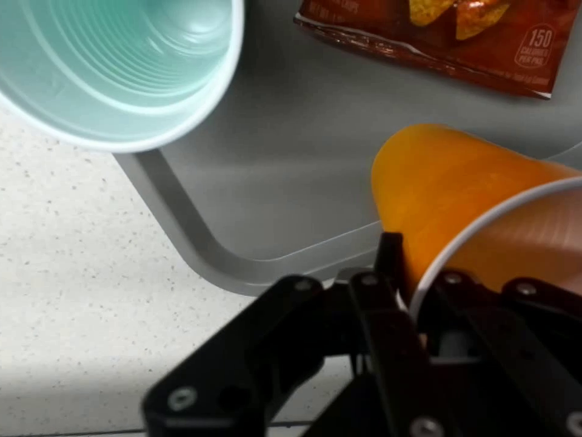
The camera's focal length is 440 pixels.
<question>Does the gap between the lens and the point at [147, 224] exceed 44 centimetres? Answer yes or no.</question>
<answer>no</answer>
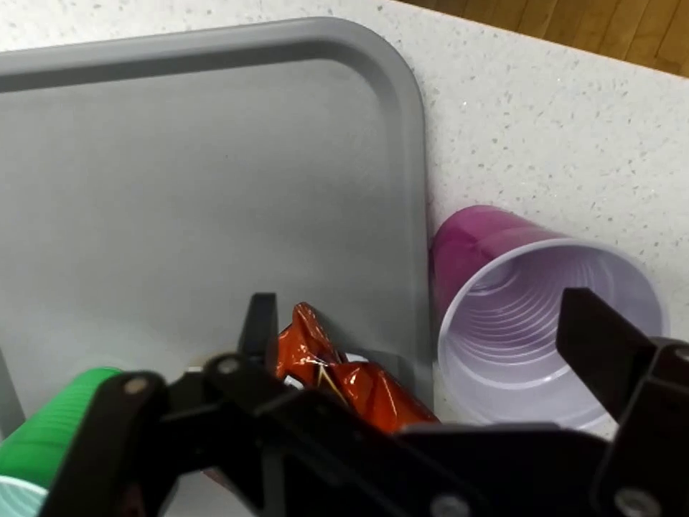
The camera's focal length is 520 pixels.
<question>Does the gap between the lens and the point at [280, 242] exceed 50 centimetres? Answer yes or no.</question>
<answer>no</answer>
